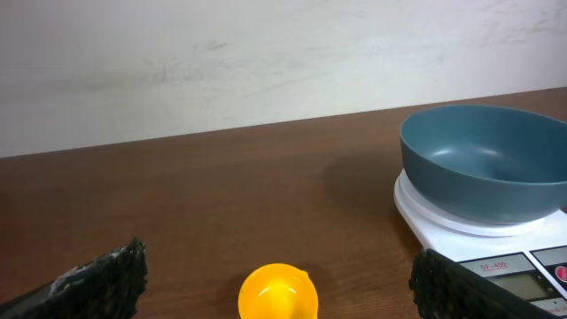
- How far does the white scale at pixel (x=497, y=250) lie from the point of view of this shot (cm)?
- Somewhere near 26.5 cm.
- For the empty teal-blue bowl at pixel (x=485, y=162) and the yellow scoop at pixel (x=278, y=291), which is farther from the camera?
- The farther one is the empty teal-blue bowl.
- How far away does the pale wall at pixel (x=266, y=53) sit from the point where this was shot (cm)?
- 55.9 cm or so.
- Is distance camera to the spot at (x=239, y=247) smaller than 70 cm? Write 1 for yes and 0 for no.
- 1
